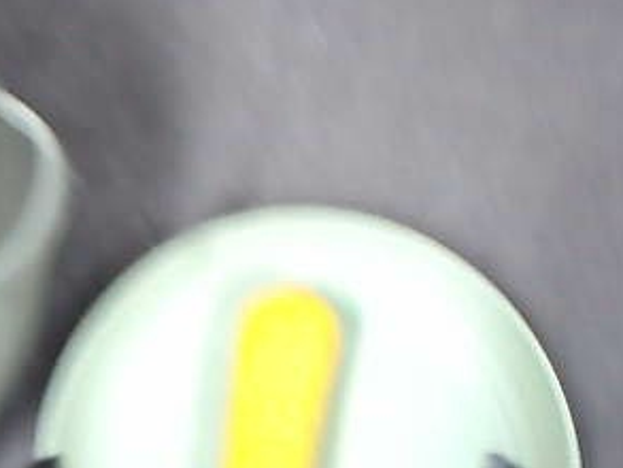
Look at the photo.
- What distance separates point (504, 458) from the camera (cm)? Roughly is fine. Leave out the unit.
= 37
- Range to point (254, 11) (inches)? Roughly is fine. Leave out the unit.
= 19
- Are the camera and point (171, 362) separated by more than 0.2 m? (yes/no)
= Yes
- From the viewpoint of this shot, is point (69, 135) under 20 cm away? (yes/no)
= No
